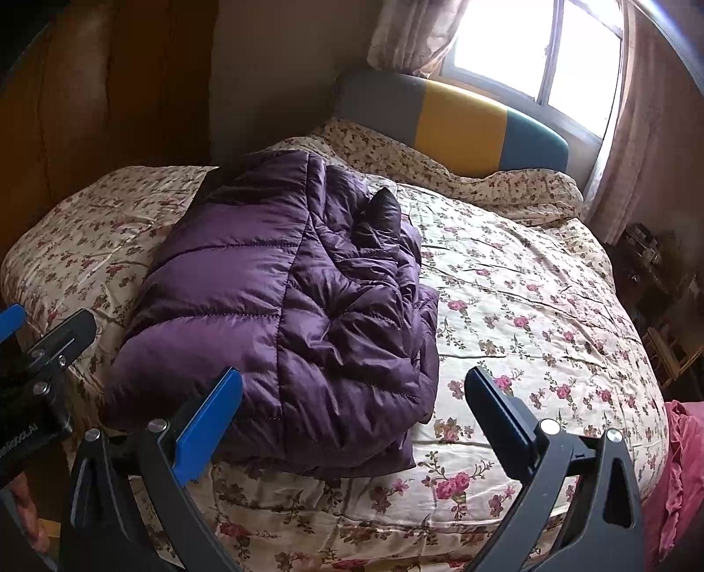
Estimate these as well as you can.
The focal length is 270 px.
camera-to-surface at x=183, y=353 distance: 5in
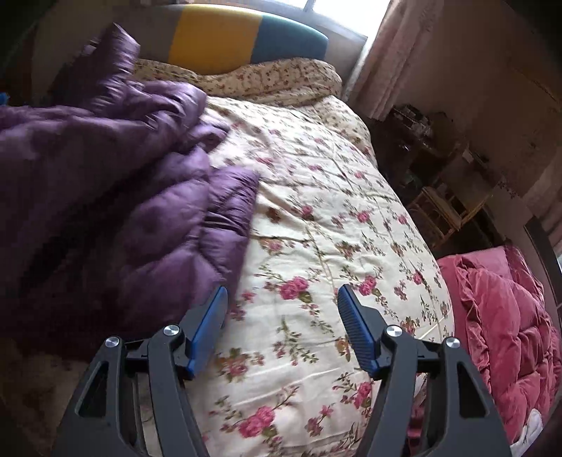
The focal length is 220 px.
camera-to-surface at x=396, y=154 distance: 51in
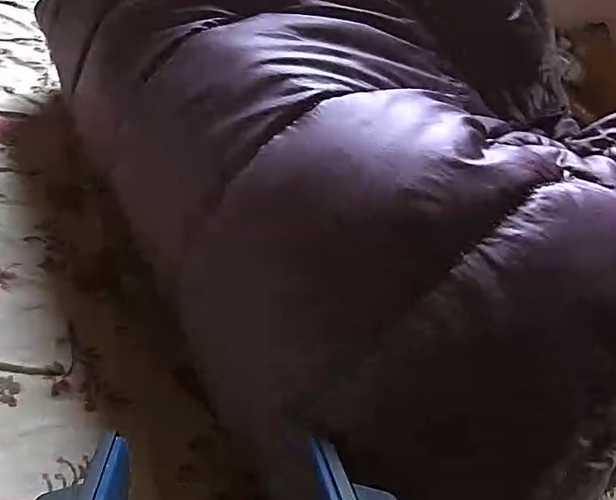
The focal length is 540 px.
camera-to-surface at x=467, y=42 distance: 8in
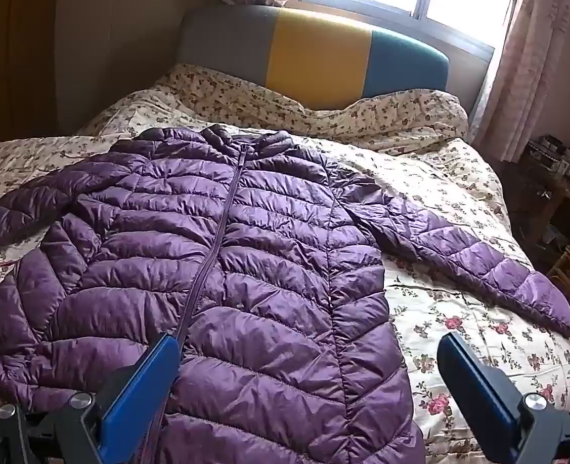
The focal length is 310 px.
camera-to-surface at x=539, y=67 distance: 37in
